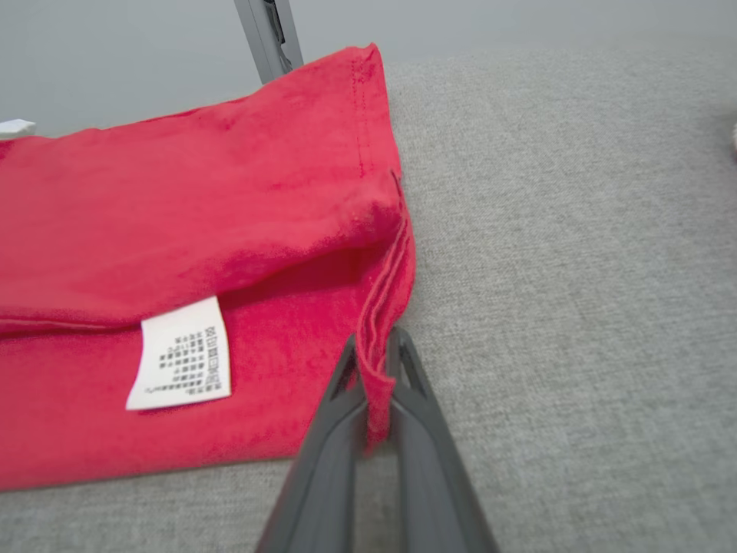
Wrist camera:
[request] From this vantage point, how far off is the red shirt at (112,230) in cm?
[reply] 15 centimeters.
[request] farther from camera: pixel (40,97) or pixel (85,534)?
[reply] Pixel (40,97).
[request] Who is nearer to the camera, pixel (118,330) or pixel (292,448)?
[reply] Pixel (292,448).
[request] what is distance of pixel (61,362) to the camera
In cm, please.
[reply] 11 centimeters.
[request] How far is the red shirt at (112,230) from pixel (40,97) in cm?
[reply] 59 centimeters.
[request] Ranking pixel (452,30) and pixel (573,398) by distance from the camera, which comes out farther?
[reply] Pixel (452,30).
[request] Could you work out the distance between pixel (292,448) and pixel (85,534) in cm?
[reply] 5 centimeters.
